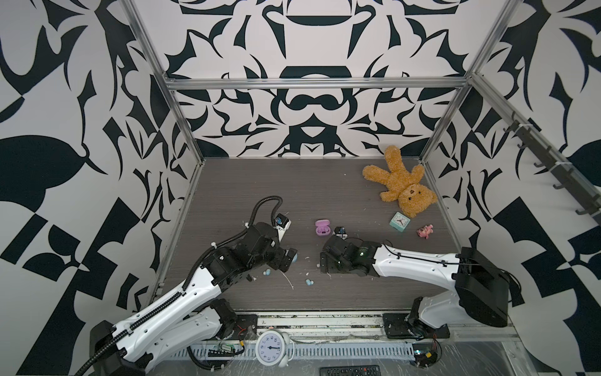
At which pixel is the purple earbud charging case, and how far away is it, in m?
(322, 225), 0.984 m
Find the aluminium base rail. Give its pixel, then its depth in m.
(336, 326), 0.769 m
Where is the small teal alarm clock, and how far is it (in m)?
(399, 221), 0.986 m
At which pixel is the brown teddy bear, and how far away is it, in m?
(414, 197), 0.983 m
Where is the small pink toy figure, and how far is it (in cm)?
(424, 231), 94.8 cm
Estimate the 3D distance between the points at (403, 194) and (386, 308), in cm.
44.9
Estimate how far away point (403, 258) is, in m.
0.537
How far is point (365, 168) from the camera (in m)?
1.116
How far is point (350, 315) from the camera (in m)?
0.789
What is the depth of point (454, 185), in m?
1.025
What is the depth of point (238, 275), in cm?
52.0
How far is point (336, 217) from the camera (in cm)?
101.7
